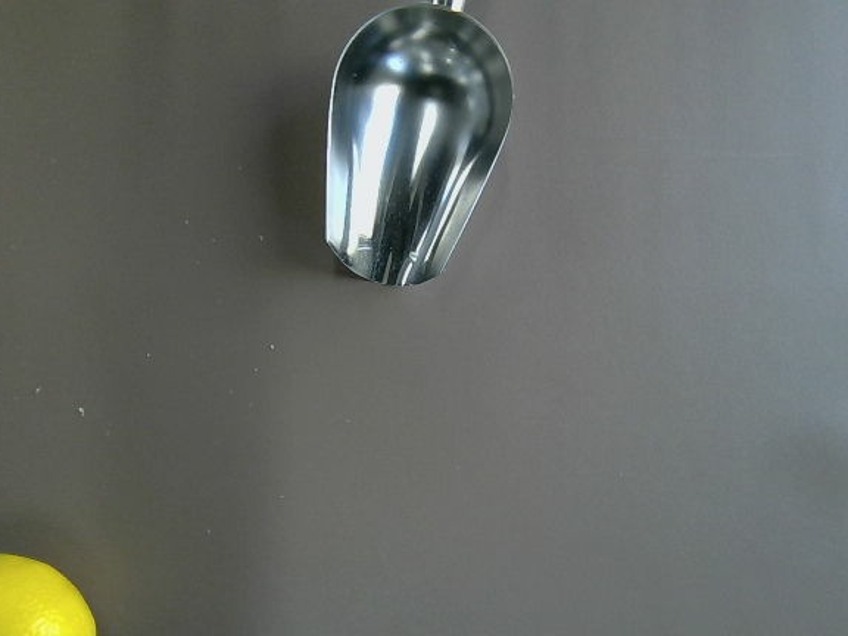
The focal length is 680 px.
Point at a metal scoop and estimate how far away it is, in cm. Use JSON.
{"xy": [412, 140], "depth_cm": 38.2}
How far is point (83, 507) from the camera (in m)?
0.386
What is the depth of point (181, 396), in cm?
39.0
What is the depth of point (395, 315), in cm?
39.8
